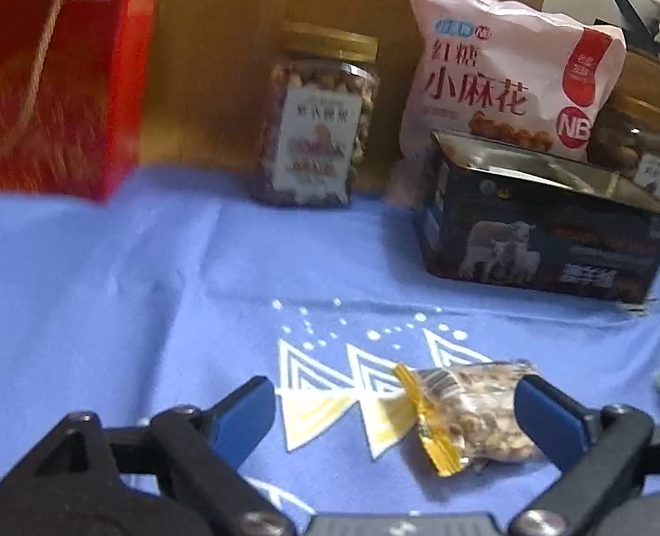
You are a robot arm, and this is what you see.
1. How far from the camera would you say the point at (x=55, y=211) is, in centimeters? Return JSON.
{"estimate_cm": 31.5}
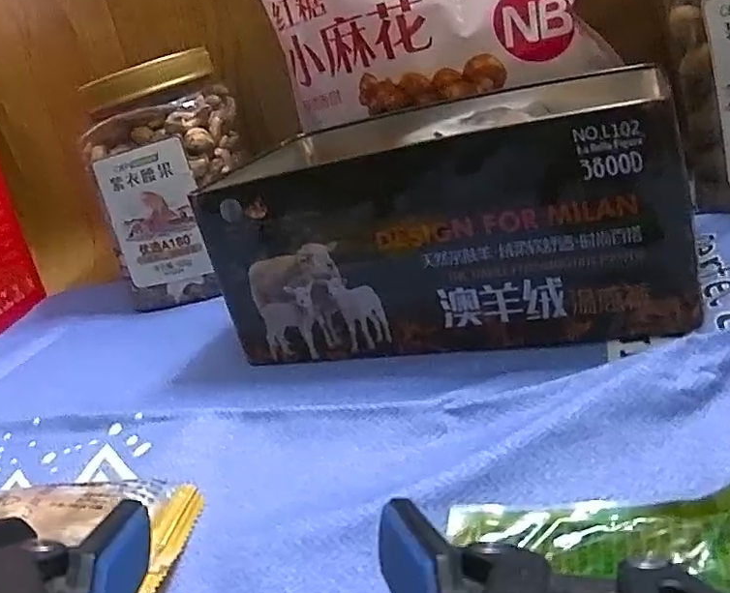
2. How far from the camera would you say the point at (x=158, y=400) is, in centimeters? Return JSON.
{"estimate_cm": 31.1}
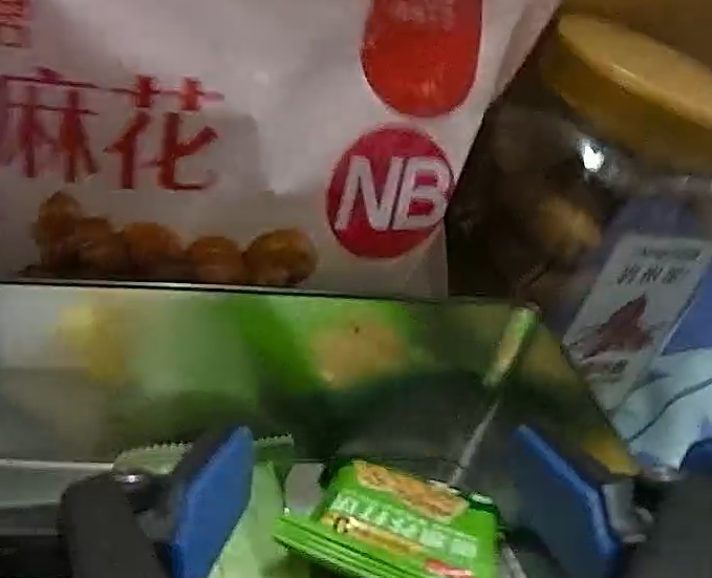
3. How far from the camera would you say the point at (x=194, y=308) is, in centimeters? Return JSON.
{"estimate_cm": 23.0}
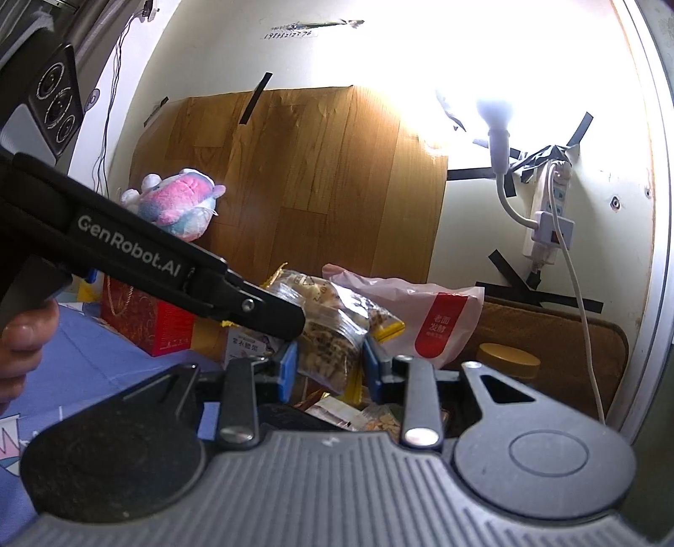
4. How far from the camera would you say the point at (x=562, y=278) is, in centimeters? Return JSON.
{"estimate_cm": 38.5}
